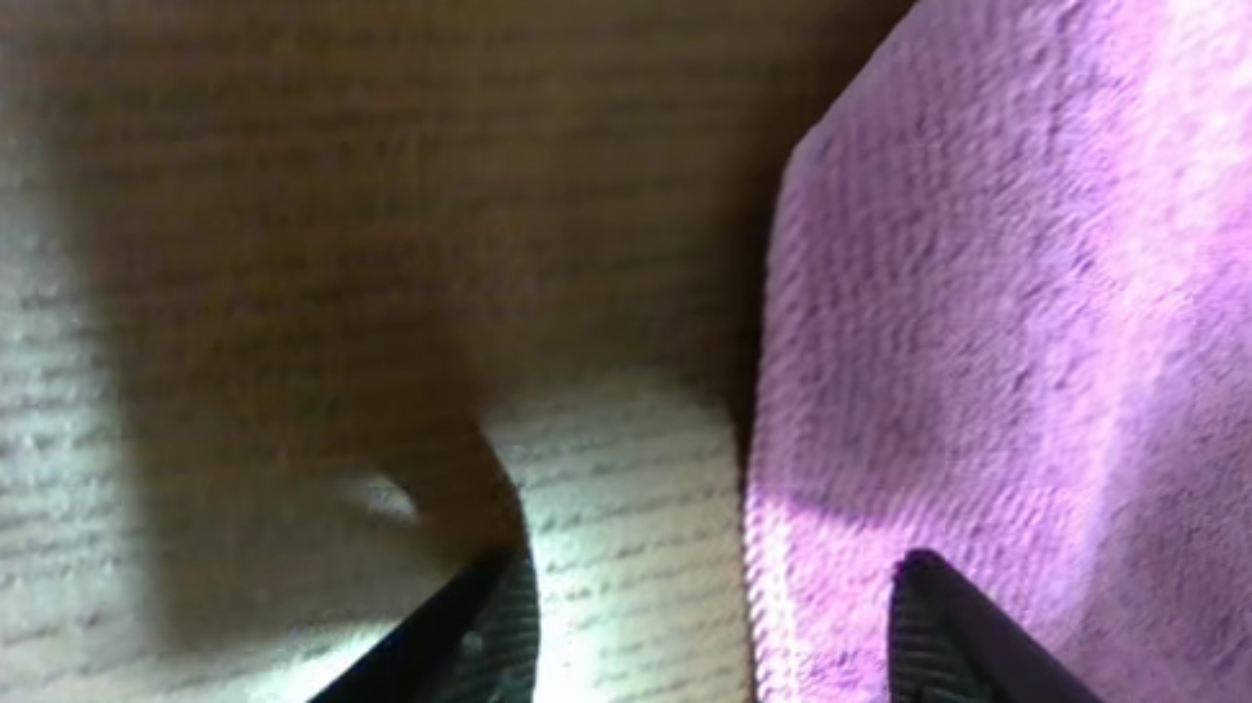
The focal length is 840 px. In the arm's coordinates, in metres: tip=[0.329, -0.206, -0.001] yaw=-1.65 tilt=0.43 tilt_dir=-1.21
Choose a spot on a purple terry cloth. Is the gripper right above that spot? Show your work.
Purple terry cloth: pixel (1142, 364)
Going straight down, the gripper lands at: (665, 541)
Gap right in the image ~ 0.069 m
Gap up in the image ~ 0.017 m
Image right, in the arm's axes = (cos(yaw), sin(yaw)) = (cos(-1.65), sin(-1.65)) = (-0.079, -0.997)
Image up, in the arm's axes = (-sin(yaw), cos(yaw)) = (0.997, -0.079)
Move = gap right * image right + gap up * image up = 0.069 * (-0.079, -0.997) + 0.017 * (0.997, -0.079) = (0.011, -0.070) m
Goal = tip + move = (0.329, -0.206) + (0.011, -0.070) = (0.340, -0.276) m
Length of the move = sqrt(0.011**2 + (-0.070)**2) = 0.071 m
Lined up (within 0.02 m)? 0.071 >= 0.02, so no
